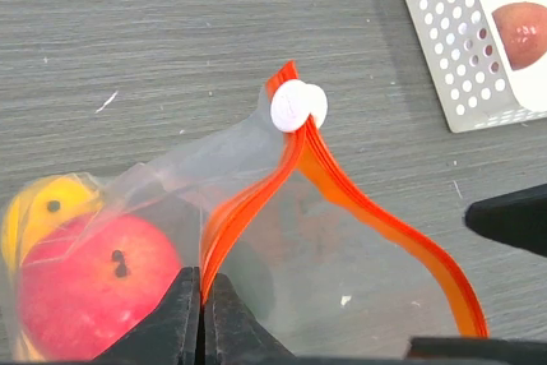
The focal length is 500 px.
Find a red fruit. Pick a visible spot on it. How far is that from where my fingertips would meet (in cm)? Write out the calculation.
Where the fingertips would meet: pixel (199, 281), depth ≈ 14.9 cm
Red fruit: pixel (528, 24), depth ≈ 42.5 cm
Ahead = object depth − fingertip depth = 42.5 − 14.9 = 27.6 cm
Right of the fingertips ≈ 27.9 cm
Down from the fingertips ≈ -18.8 cm
Total distance = √(ahead² + right² + down²) = √(27.6² + 27.9² + (-18.8)²) = 43.5 cm
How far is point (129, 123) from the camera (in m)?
0.383
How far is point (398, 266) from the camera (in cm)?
40.8
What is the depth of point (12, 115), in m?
0.363
